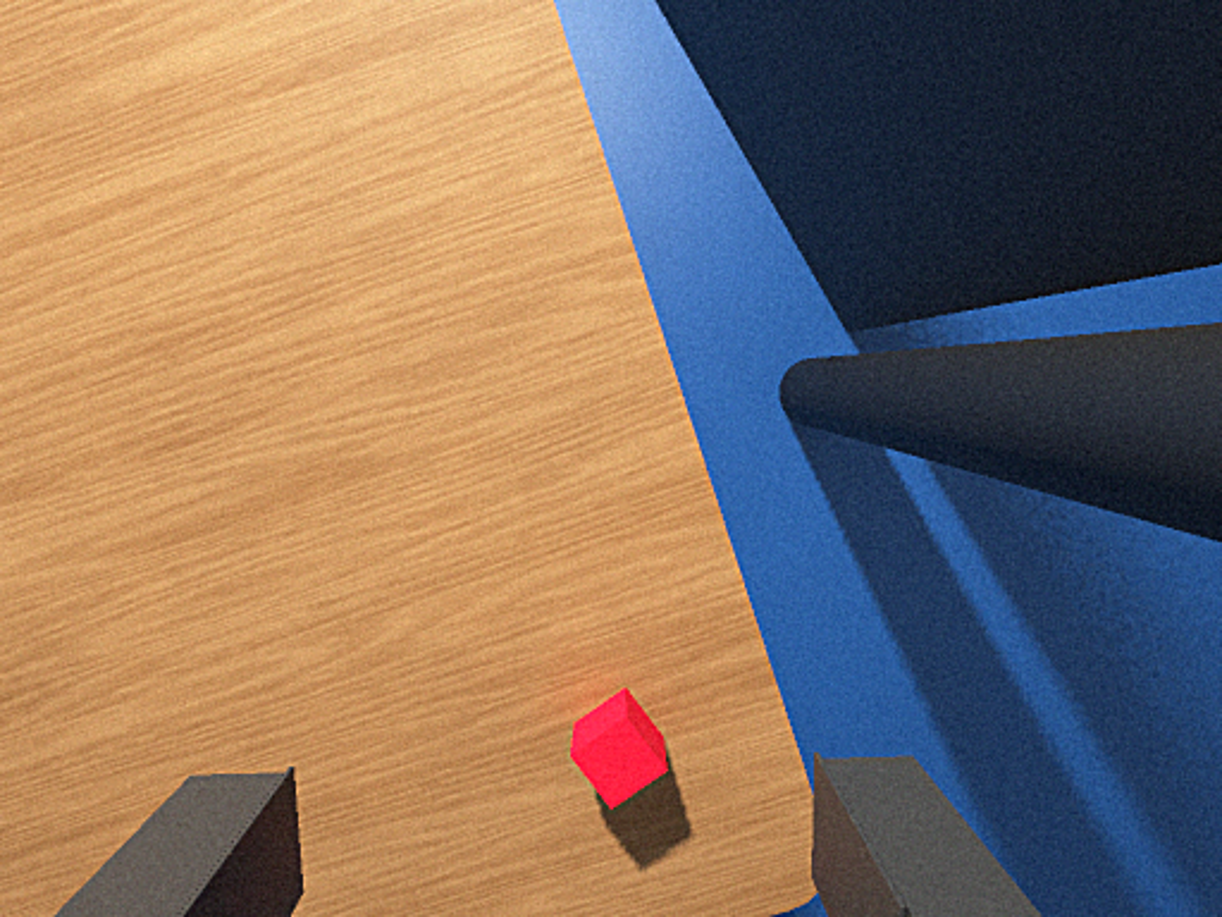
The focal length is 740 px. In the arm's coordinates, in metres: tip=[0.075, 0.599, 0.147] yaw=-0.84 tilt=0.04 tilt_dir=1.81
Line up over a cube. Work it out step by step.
Cube: at (619, 748)
Where the gripper would land: (593, 582)
Error right in the image ≈ 0.007 m
Error up in the image ≈ -0.041 m
Image right, in the arm's axes = (cos(yaw), sin(yaw)) = (cos(-0.84), sin(-0.84)) = (0.667, -0.745)
Image up, in the arm's axes = (-sin(yaw), cos(yaw)) = (0.745, 0.667)
Move = error right × image right + error up × image up = 0.007 × (0.667, -0.745) + (-0.041) × (0.745, 0.667) = (-0.026, -0.033) m
Goal = tip + move = (0.075, 0.599) + (-0.026, -0.033) = (0.049, 0.566) m
Distance to move = √((-0.026)² + (-0.033)²) = 0.042 m
Lined up before moving (within 0.02 m)? 0.042 ≥ 0.02, so no
